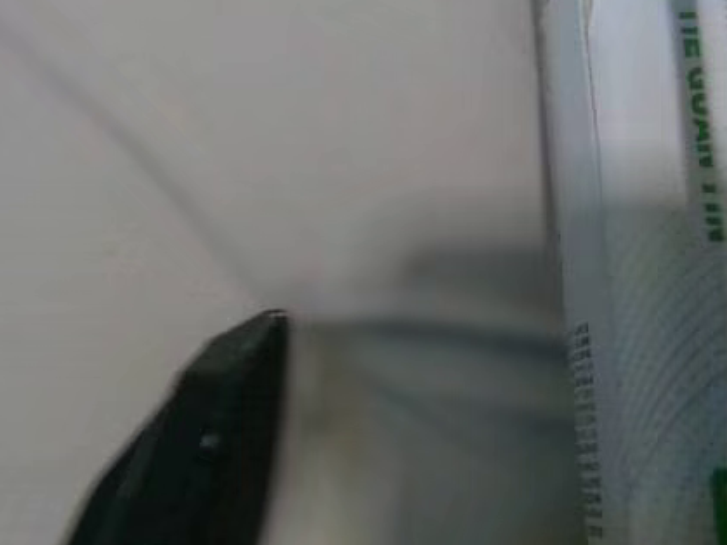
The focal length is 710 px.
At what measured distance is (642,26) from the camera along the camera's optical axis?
84 mm

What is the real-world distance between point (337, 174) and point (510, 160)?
2.8cm

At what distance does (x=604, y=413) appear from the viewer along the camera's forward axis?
7.6cm

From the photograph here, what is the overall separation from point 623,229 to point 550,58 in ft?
0.09

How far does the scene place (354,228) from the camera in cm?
11.1

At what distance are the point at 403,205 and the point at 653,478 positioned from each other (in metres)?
0.06

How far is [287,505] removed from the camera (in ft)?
0.34

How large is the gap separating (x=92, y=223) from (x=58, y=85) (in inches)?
0.94

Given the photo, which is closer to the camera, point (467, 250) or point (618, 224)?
point (618, 224)

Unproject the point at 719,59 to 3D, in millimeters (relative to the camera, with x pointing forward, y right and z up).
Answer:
(79, 43, 26)

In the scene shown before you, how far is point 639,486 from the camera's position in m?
0.07

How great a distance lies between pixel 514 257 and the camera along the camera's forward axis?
0.354 ft

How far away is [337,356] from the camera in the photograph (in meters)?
0.11

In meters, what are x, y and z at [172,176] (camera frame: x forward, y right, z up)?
(0.113, -0.030, 0.015)

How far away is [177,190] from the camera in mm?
113

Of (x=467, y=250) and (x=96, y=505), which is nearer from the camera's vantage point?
(x=96, y=505)

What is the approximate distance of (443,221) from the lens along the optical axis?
0.11 metres

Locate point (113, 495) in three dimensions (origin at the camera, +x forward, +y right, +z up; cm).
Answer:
(7.7, -2.6, -2.3)

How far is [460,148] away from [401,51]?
2.0cm

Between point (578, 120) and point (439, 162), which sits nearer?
point (578, 120)
